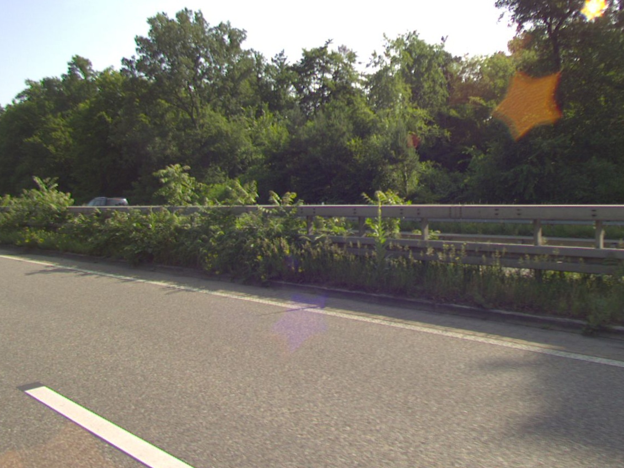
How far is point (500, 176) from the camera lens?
1288 inches

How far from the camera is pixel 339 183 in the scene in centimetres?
4183

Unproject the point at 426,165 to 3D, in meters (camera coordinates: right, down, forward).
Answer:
(9.22, -5.37, 43.19)

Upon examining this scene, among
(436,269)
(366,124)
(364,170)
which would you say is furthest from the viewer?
(366,124)

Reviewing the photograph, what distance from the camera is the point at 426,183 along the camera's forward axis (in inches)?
1675

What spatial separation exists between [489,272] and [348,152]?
3397 cm

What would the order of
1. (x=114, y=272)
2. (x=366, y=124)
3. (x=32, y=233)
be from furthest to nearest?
(x=366, y=124), (x=32, y=233), (x=114, y=272)

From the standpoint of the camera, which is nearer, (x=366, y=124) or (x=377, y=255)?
(x=377, y=255)

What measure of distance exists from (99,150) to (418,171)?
48.6m

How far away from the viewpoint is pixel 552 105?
3199 centimetres

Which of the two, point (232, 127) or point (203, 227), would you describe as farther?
point (232, 127)

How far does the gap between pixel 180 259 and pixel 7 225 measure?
38.3 ft

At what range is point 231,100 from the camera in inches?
2706

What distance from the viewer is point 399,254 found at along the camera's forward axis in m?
8.52

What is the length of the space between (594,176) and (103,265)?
88.3 feet

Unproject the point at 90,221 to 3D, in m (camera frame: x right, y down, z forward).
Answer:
(-6.24, -0.36, 15.98)

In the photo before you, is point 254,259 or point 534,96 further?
point 534,96

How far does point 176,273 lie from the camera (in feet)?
38.3

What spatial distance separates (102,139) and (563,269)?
70.8m

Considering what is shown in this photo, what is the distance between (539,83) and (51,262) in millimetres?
29563

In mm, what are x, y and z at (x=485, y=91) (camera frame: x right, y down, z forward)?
(19470, -15545, 59694)

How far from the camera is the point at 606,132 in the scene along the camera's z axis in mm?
32125

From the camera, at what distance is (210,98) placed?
64.1 meters
